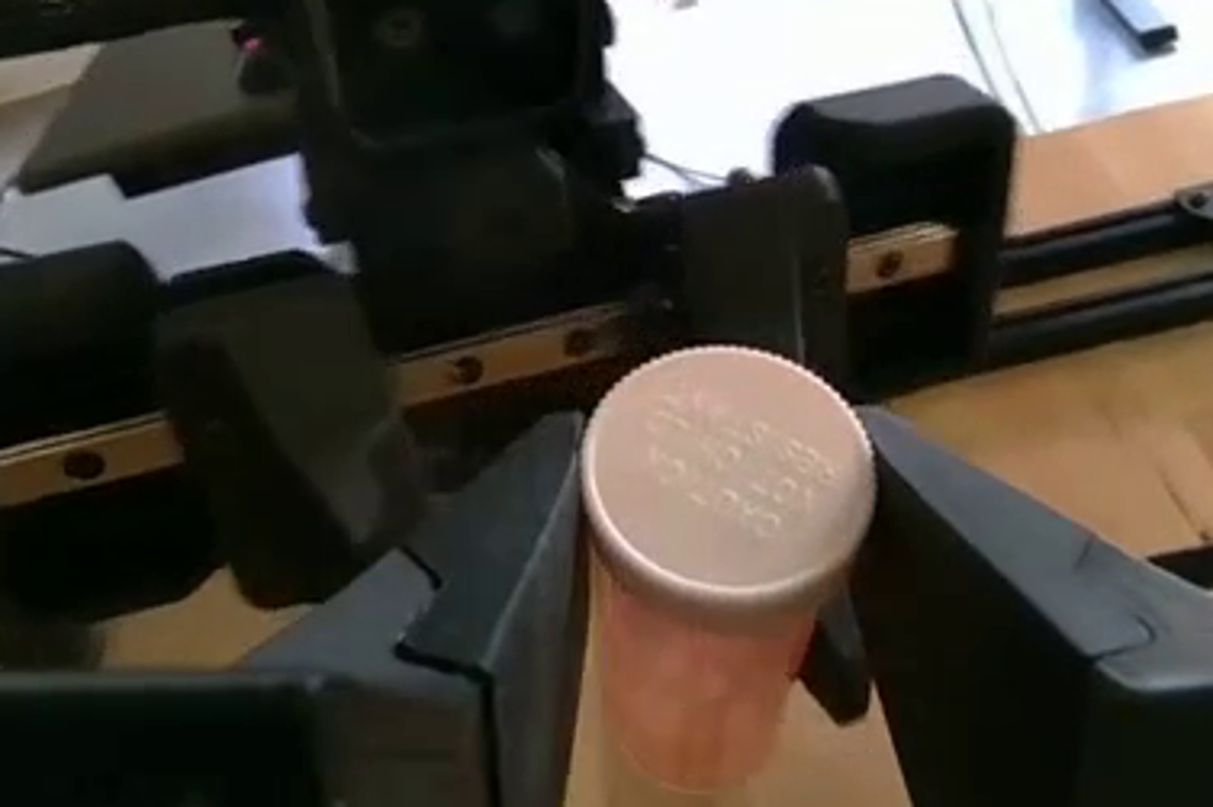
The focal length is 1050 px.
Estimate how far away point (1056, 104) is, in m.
2.129
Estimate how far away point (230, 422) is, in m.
0.145
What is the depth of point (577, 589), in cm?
9.0
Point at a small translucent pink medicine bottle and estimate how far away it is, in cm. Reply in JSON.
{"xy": [725, 451], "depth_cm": 9.3}
